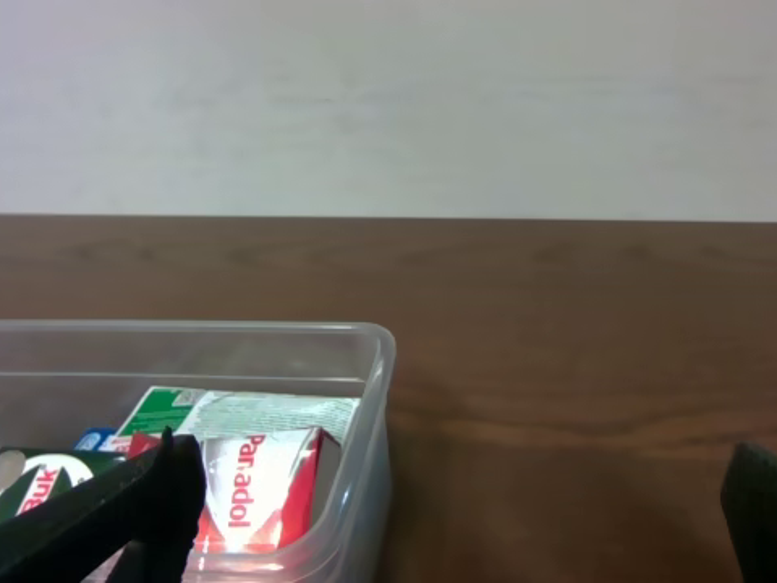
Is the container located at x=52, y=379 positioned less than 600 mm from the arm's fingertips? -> Yes.
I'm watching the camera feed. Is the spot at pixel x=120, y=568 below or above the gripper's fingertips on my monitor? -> Below.
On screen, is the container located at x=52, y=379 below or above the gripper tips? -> Above.
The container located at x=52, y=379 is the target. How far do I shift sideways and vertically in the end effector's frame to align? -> 244 mm to the left, 106 mm down.
